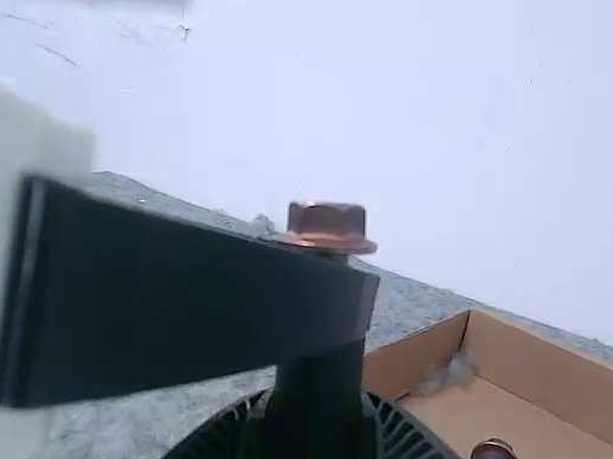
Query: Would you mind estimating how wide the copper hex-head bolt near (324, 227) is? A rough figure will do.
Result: 1 cm
